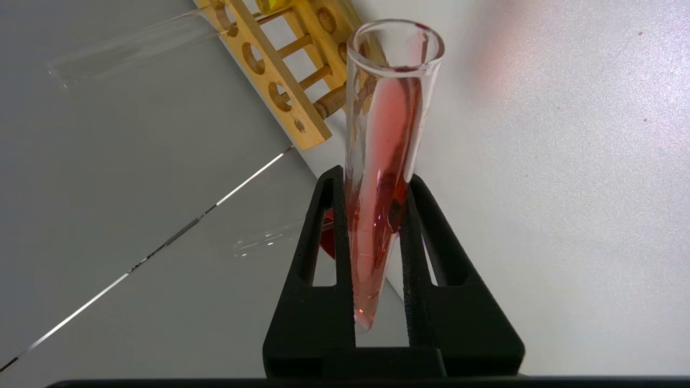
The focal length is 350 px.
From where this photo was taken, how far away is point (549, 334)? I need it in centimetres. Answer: around 35.1 cm
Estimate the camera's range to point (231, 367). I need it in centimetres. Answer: around 41.6 cm
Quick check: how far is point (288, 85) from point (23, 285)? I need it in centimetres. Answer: around 32.6 cm
